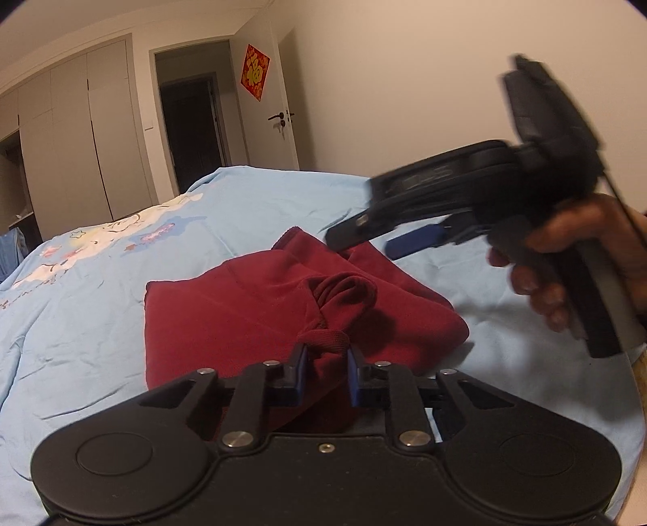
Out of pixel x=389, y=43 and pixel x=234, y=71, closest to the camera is pixel x=389, y=43.
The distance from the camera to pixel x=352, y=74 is 1.79 meters.
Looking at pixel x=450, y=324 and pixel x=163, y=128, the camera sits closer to pixel x=450, y=324.
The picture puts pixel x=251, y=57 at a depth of 2.07 meters.
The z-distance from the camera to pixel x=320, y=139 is 2.40 meters.
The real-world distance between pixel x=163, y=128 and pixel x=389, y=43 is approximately 2.11 meters.
